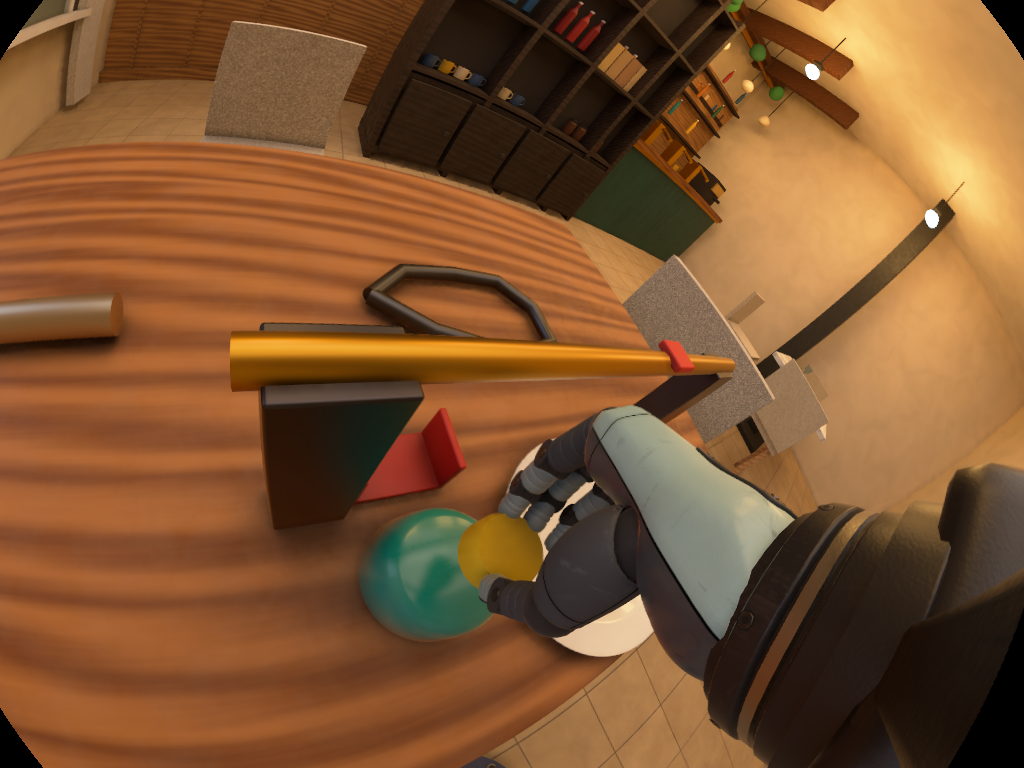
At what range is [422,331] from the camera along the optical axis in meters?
0.402

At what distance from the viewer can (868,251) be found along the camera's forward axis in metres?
3.030

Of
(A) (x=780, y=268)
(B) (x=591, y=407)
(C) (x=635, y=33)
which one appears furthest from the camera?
(A) (x=780, y=268)

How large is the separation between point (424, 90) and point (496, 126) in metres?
0.635

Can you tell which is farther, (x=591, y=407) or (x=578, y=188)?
(x=578, y=188)

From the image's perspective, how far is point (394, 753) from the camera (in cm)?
15.9

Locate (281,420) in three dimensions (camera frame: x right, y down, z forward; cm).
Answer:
(-7.6, 1.2, 10.4)

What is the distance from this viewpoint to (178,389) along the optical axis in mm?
219

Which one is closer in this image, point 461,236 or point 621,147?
point 461,236

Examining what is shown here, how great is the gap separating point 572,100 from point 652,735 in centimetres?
411.3

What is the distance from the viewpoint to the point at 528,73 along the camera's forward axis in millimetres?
2090

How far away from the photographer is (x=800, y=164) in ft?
11.673

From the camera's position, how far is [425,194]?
0.618 metres

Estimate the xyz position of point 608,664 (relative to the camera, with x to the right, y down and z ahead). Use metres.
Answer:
(0.101, 0.294, 0.294)

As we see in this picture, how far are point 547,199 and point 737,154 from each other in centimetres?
410.1

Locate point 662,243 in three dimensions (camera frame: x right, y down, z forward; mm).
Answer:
(2168, -2024, 4692)

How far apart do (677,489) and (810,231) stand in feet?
19.636

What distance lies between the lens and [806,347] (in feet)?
11.503

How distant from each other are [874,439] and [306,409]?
19.160ft

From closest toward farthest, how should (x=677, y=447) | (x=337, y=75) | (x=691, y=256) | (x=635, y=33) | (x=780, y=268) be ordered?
(x=677, y=447) < (x=337, y=75) < (x=635, y=33) < (x=780, y=268) < (x=691, y=256)

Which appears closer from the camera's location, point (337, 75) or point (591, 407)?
point (591, 407)

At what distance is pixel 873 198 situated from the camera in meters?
2.788

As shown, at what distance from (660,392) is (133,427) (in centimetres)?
53.5
